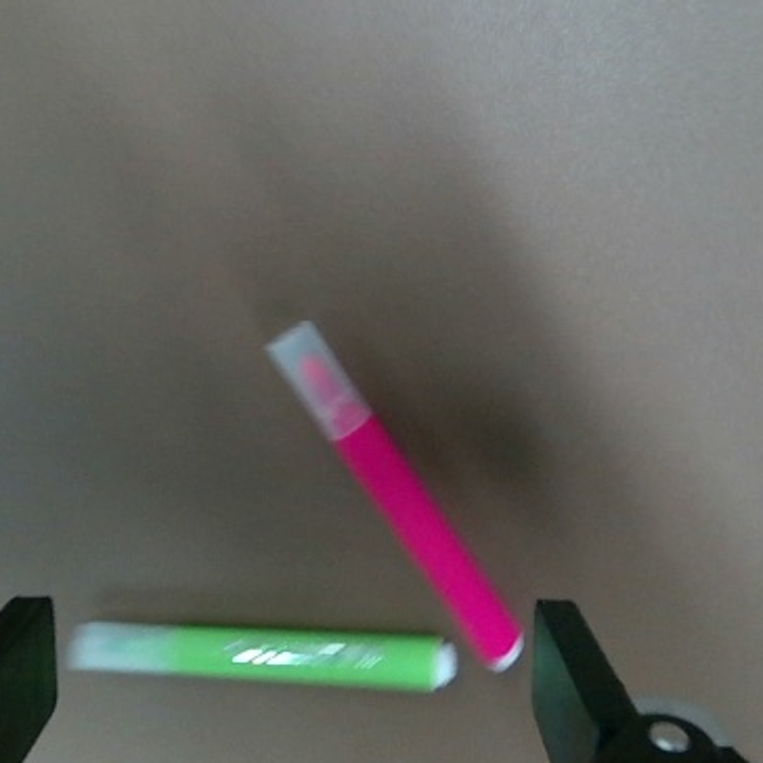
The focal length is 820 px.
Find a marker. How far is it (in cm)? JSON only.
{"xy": [302, 355], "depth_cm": 24.7}
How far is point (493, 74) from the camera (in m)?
0.217
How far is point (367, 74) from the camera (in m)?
0.221
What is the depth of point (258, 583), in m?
0.272
